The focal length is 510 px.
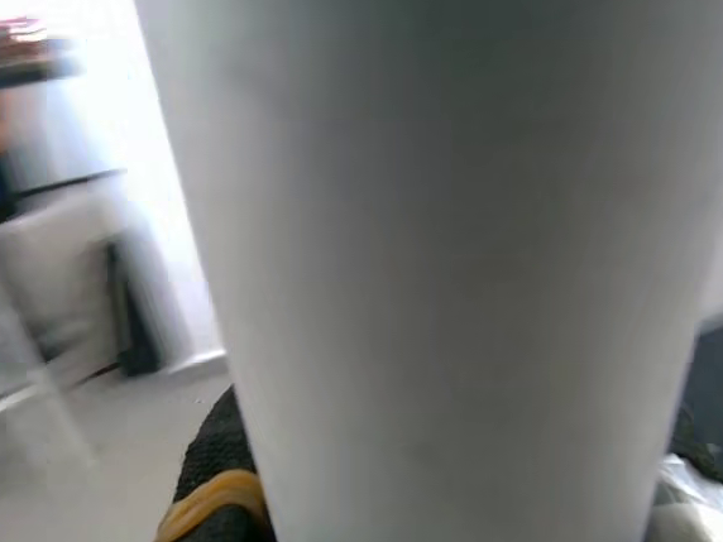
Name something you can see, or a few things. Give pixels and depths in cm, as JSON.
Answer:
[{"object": "leg", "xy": [472, 262], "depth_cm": 4.1}]

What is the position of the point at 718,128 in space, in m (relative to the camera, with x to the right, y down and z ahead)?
(0.030, -0.012, 0.041)

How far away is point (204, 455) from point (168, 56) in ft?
0.173

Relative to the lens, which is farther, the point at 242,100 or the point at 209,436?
the point at 209,436

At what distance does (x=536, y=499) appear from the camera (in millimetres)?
55

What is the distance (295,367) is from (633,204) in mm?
34

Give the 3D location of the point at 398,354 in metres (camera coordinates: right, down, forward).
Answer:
(0.003, 0.007, 0.046)

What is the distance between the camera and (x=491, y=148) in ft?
0.124

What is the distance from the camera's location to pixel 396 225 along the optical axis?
4.1cm

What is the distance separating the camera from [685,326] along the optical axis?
0.051 metres

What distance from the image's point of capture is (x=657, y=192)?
41mm

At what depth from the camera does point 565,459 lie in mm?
52

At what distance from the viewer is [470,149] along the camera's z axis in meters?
0.038

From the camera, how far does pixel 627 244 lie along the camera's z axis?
0.042 meters

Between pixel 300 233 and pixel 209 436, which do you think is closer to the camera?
pixel 300 233

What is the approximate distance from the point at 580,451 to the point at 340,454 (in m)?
0.025
